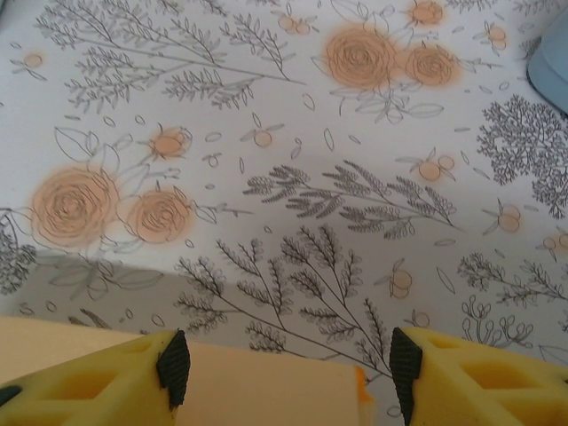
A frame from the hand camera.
**distance from the spot at (164, 216) to the spot at (361, 94) (inches)?**
4.9

**Which is farther out, the spot at (350, 361) or the spot at (325, 114)?**
spot at (325, 114)

**Estimate depth: the spot at (8, 160). Measure in inches.**
6.7

**Estimate depth: the spot at (361, 94). Measure in inches.**
7.6

**delta depth the spot at (164, 216) vs the spot at (455, 406) (inches)?**
4.2

**Give me the range from the camera to the spot at (363, 375). Measure in inches.**
6.0

**Compute the norm of the vector from the spot at (8, 160) to the spot at (455, 406). Measure in inches.**
8.3

